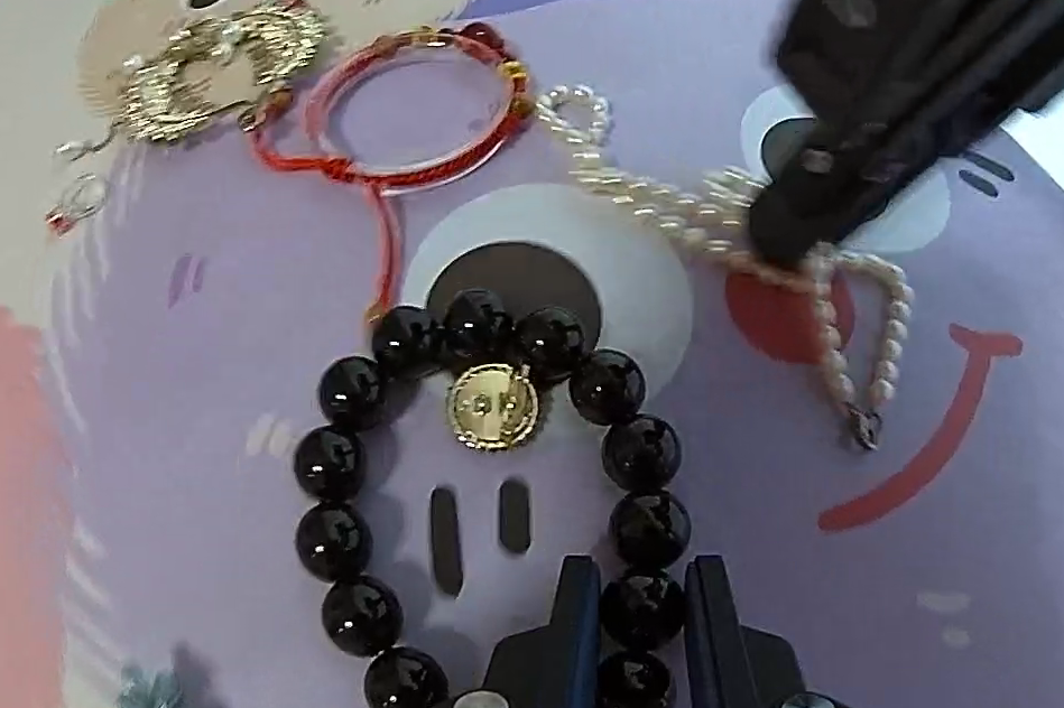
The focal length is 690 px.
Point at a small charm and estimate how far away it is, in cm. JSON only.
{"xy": [493, 402], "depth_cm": 14.0}
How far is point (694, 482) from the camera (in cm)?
14.4
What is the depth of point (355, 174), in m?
0.160
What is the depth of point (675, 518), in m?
0.129
